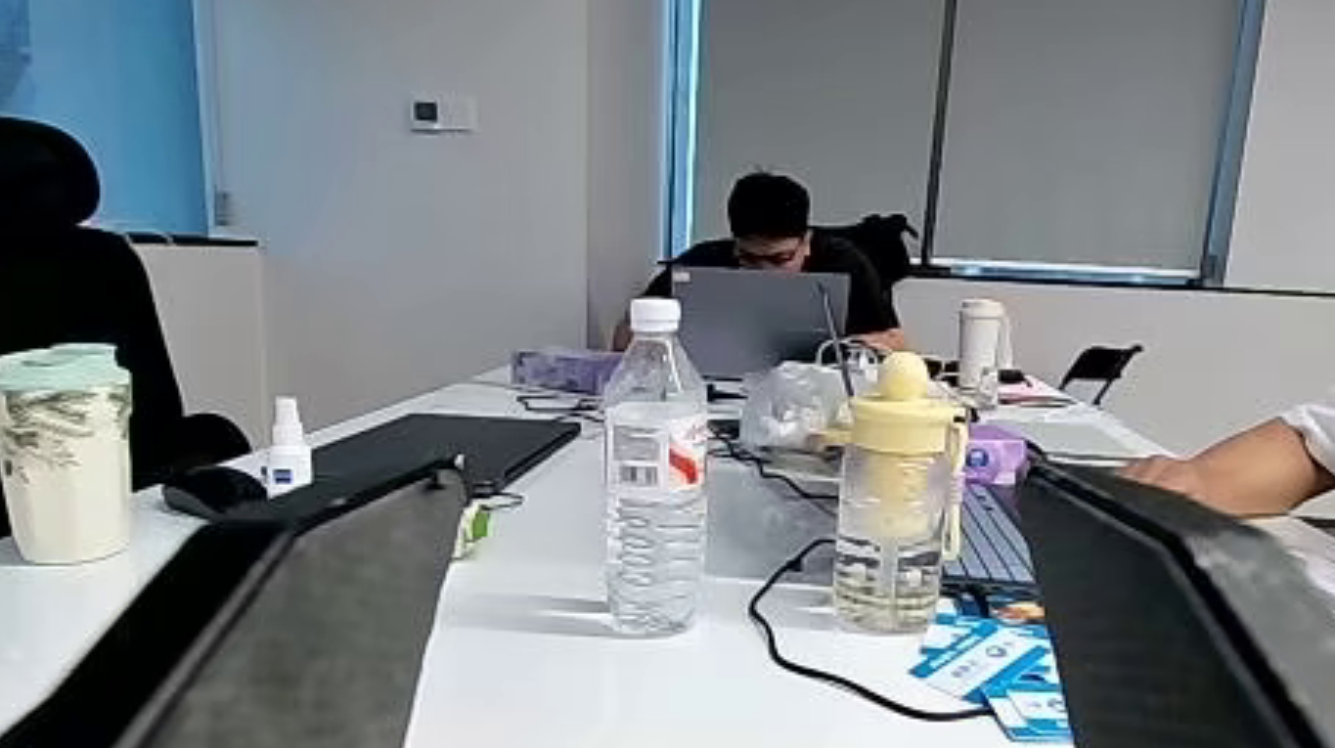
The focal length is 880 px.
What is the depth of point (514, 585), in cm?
70.2
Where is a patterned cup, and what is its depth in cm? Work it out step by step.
Location: (54, 450)
Edge pixels: (55, 347), (55, 564)
Apparent size = 564 - 347 = 217 px
Real size ≈ 16.7 cm
Depth = focal length * real size / apparent size = 880 * 16.7 / 217 = 67.7 cm
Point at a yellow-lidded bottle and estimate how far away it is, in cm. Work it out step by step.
Location: (887, 497)
Edge pixels: (840, 484), (953, 502)
Apparent size = sqrt((953 - 840)^2 + (502 - 484)^2) = 114 px
Real size ≈ 8.6 cm
Depth = focal length * real size / apparent size = 880 * 8.6 / 114 = 66.4 cm
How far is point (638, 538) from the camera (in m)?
0.61
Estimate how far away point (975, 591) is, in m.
0.73
